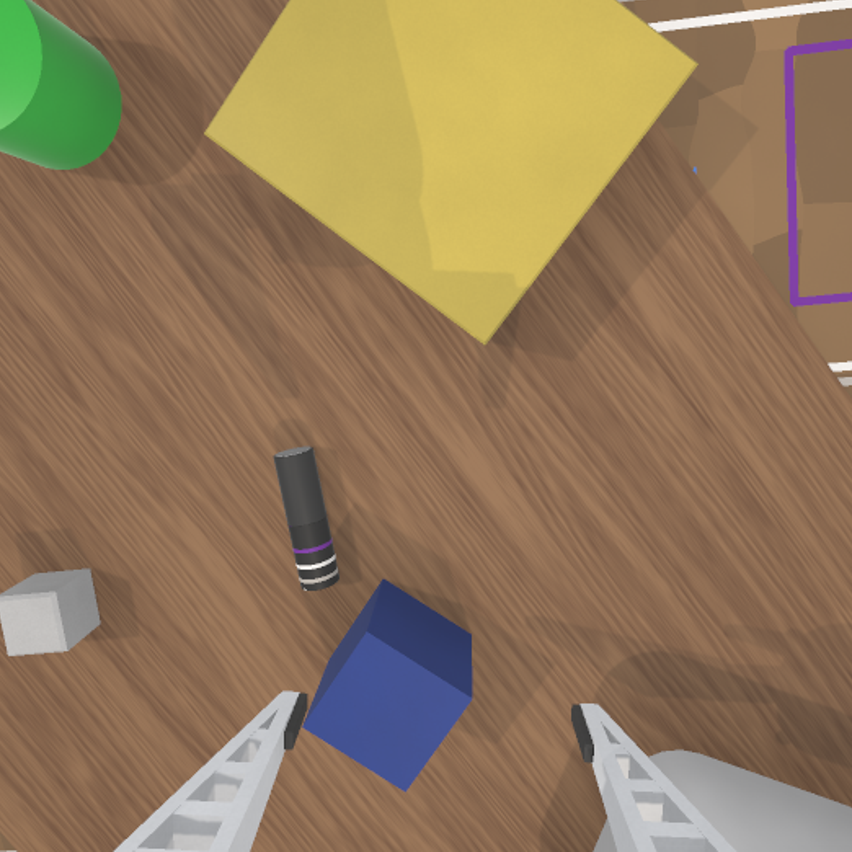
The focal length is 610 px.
What's the left-right separation from the fingertips to the spot at x=7, y=134? Use inches.

left 5

Report fingertip-to-cube at x=394, y=686 range. Use inches. Number only.

2

In this picture, how far from the camera is the cube at x=48, y=612? Use inches. Number only.

8

Operator question: how far should I jog the arm left/right and up/down to center on the battery at x=307, y=518? Use inches.

left 2; up 1

